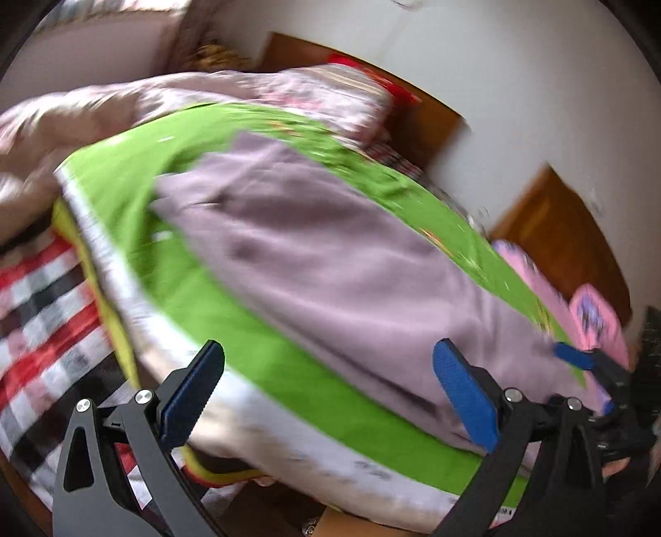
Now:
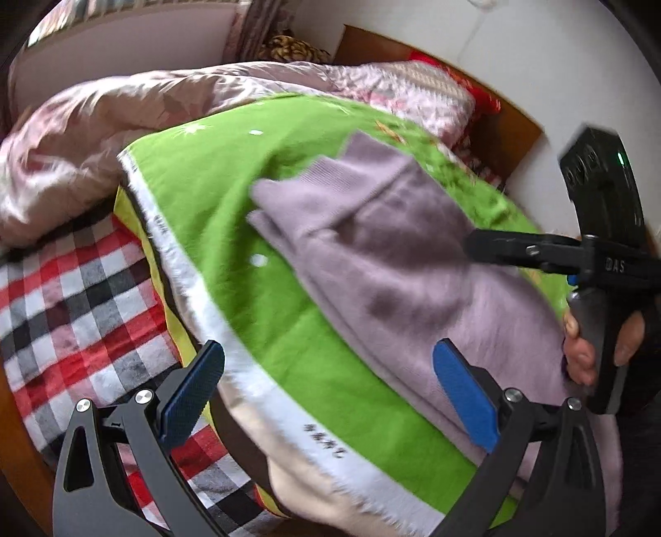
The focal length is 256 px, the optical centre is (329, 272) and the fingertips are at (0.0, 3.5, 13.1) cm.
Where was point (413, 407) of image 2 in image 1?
[285, 335]
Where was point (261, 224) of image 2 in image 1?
[161, 208]
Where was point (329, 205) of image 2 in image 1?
[210, 186]
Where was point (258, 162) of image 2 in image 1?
[164, 162]
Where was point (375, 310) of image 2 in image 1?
[247, 259]
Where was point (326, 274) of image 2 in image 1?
[205, 236]
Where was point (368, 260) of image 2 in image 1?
[243, 223]
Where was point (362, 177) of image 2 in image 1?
[239, 162]
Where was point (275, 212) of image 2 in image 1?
[171, 196]
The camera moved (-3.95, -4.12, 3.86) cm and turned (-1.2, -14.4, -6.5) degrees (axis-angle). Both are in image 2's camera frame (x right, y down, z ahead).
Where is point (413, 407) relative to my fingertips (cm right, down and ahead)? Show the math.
Match in image 1: (285, 335)
Lens distortion: too large to triangulate
Depth: about 12.4 cm
Right of the camera: about 4.7 cm
Down from the camera: about 7.5 cm
From the fingertips = (right, down, depth) - fingertips = (4.7, 7.5, 12.4) - (0.0, 3.5, 13.1) = (4.7, 4.0, -0.7) cm
Would the fingertips close on that exact spot? no
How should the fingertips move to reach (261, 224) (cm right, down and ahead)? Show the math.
Match in image 1: (161, 208)
Lens distortion: too large to triangulate
Depth: about 17.9 cm
Right of the camera: about -5.0 cm
Down from the camera: about -3.5 cm
From the fingertips = (right, down, depth) - fingertips = (-5.0, -3.5, 17.9) - (0.0, 3.5, 13.1) = (-5.0, -7.0, 4.8) cm
Would the fingertips close on that exact spot? no
